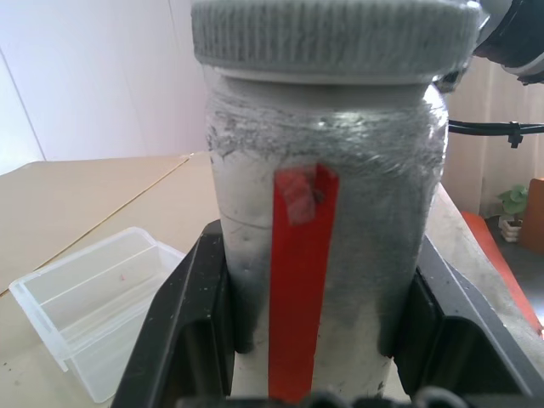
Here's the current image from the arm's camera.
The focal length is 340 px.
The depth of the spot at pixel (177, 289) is 6.5 cm.
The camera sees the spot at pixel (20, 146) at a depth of 76.7 cm.
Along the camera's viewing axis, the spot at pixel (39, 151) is 80.8 cm out.
